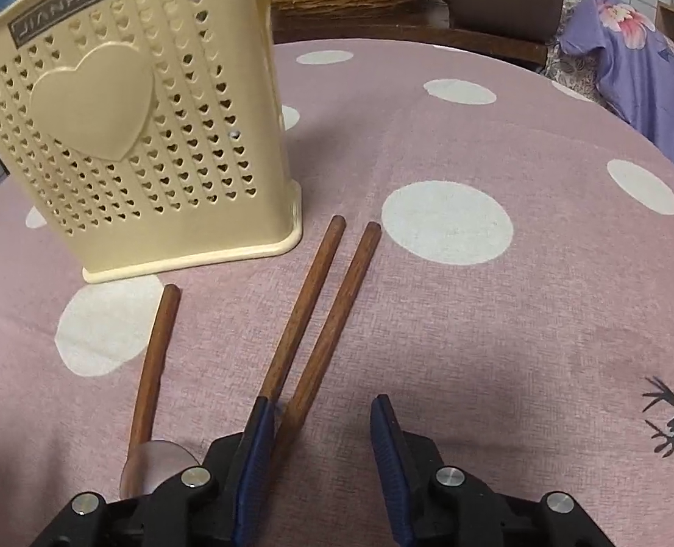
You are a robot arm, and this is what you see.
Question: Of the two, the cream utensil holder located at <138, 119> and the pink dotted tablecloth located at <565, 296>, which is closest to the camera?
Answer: The cream utensil holder.

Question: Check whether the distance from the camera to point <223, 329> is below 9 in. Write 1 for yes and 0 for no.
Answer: 1

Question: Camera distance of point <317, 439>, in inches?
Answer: 4.8 in.

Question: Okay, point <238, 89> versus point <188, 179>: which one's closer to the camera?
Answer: Point <238, 89>.

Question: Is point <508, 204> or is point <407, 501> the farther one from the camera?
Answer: Point <508, 204>.

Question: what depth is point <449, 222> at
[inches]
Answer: 7.5 in.

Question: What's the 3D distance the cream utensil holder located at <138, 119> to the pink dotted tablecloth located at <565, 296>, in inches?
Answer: 7.8 in.

